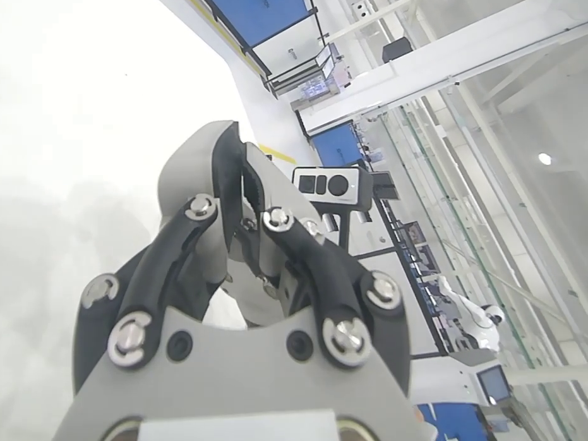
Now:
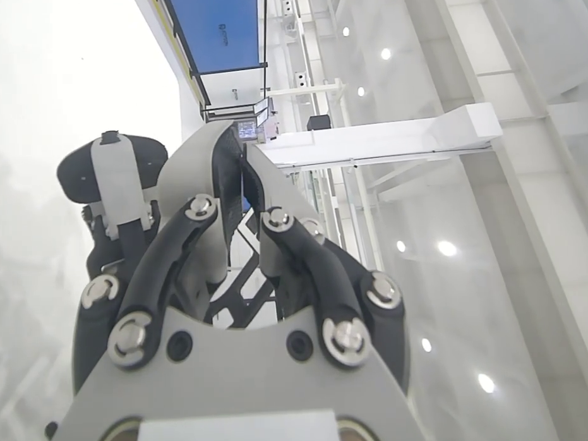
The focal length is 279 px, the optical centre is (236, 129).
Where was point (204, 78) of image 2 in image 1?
[257, 49]
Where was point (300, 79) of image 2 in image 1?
[359, 9]
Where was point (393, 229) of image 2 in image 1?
[529, 141]
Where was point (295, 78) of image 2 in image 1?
[354, 10]
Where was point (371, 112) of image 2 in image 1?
[462, 13]
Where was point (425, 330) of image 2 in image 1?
out of view
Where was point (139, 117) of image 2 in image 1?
[202, 109]
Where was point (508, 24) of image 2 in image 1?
out of view
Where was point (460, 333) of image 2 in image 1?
out of view
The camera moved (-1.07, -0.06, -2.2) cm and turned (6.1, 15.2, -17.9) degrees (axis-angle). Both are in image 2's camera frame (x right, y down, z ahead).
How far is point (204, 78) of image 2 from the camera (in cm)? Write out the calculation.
Match in image 1: (257, 49)
Lens distortion: small
Corrected for the turn = (257, 49) rotated by (-6.1, -15.2, 17.9) degrees = (203, 78)
Parallax in x = 203 − 204 = -1 px, too small to triangulate
Depth by eye ≈ 317.7 cm
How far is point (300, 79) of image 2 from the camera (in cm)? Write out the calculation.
Match in image 1: (359, 9)
Lens distortion: small
Corrected for the turn = (359, 9) rotated by (-6.1, -15.2, 17.9) degrees = (299, 78)
Parallax in x = 299 − 300 = -1 px, too small to triangulate
Depth by eye ≈ 472.7 cm
